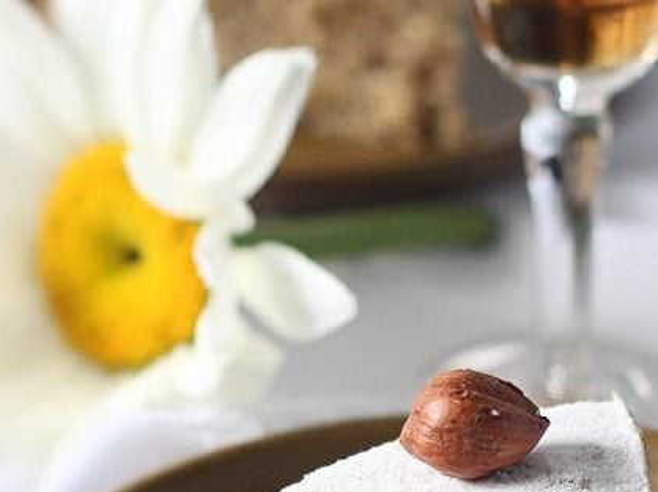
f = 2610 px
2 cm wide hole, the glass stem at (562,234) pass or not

yes

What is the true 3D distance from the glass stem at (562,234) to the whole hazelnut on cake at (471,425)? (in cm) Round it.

Close to 13 cm.

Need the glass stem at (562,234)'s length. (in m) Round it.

It's about 0.05 m long.

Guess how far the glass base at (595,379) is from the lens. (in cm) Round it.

The glass base at (595,379) sits about 47 cm away.

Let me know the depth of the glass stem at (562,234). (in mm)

Maybe 473 mm.

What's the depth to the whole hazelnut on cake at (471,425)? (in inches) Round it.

Approximately 14 in.

